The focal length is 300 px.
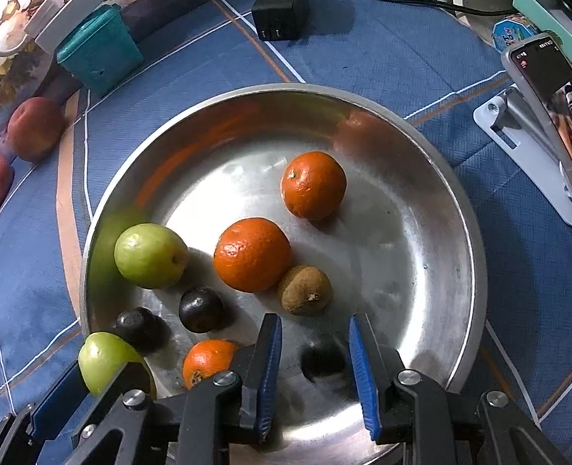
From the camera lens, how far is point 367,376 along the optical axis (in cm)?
7.9

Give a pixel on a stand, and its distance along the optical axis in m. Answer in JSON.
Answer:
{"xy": [531, 157], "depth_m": 0.153}

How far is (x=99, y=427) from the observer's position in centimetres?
5.4

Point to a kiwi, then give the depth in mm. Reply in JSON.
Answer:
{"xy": [306, 290], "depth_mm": 139}

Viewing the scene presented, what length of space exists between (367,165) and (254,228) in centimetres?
7.8

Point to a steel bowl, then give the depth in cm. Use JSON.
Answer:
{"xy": [436, 214], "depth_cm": 14.1}

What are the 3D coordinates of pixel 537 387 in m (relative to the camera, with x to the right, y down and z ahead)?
(0.149, 0.093, 0.112)

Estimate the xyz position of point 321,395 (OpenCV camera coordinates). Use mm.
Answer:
(18, 88, 143)

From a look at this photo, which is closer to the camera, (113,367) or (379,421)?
(379,421)

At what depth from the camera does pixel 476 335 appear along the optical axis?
107mm

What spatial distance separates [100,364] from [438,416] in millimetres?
149

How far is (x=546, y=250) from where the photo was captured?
5.36 inches

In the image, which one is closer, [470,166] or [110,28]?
[470,166]

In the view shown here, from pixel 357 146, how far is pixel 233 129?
8.1cm

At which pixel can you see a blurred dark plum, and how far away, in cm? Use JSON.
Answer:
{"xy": [323, 360], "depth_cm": 14.9}

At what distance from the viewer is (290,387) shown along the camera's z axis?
14.8cm

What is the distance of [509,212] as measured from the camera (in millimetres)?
150

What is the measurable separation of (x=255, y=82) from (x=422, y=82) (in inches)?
5.19

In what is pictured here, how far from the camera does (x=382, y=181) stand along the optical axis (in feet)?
0.547

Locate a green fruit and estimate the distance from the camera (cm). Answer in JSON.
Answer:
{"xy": [149, 255], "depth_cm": 15.0}

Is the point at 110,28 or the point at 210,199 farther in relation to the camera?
the point at 110,28

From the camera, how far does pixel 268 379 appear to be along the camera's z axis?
0.272ft
